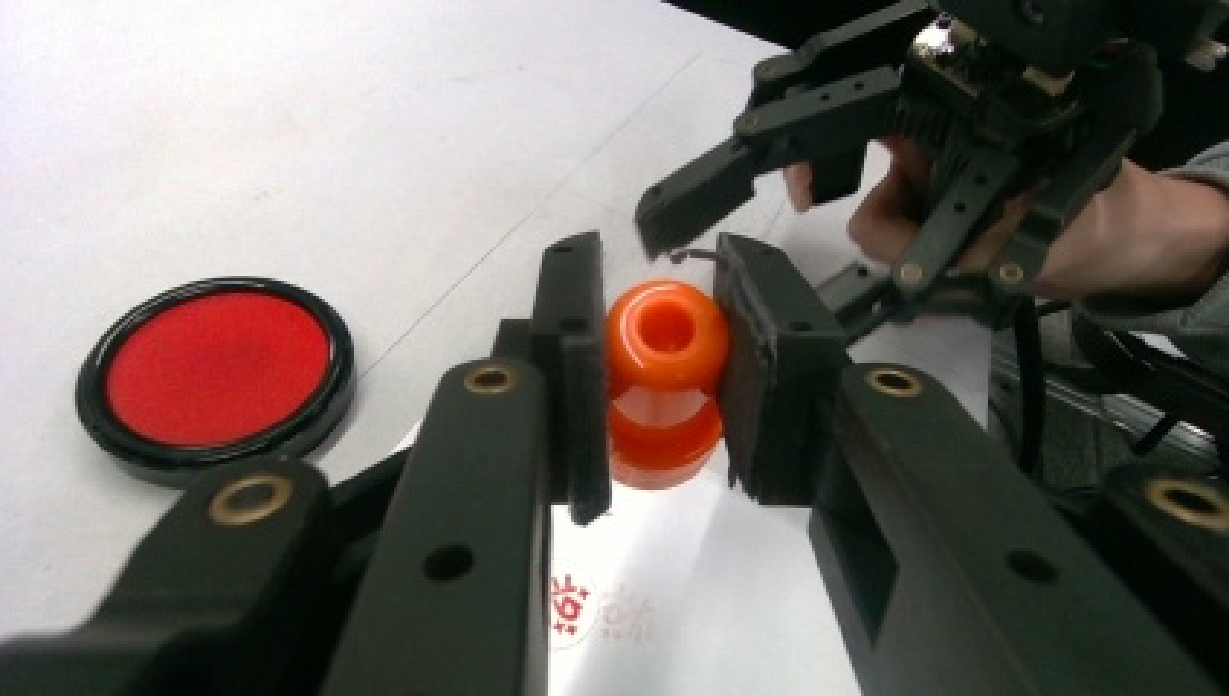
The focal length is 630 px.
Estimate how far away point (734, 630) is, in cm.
17.0
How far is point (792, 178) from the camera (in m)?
0.220
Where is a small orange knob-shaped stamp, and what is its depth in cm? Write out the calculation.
Pixel: (668, 334)
Edge pixels: (666, 282), (666, 485)
Size in the image = 485 - 282 = 203 px
True size ≈ 3.4 cm
Depth = focal length · true size / size in the image = 630 · 3.4 / 203 = 10.6 cm
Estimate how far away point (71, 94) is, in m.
0.258
